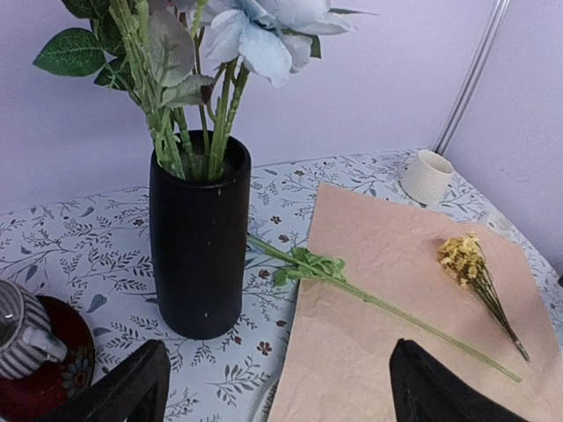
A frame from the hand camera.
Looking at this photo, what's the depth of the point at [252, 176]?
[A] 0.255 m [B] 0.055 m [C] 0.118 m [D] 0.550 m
D
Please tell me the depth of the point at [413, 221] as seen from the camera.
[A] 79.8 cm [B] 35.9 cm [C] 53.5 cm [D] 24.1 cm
C
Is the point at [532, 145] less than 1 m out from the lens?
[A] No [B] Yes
B
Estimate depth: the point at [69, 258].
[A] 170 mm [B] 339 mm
B
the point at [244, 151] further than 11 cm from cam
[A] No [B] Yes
B
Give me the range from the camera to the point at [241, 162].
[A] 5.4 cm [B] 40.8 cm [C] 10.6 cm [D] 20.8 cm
D
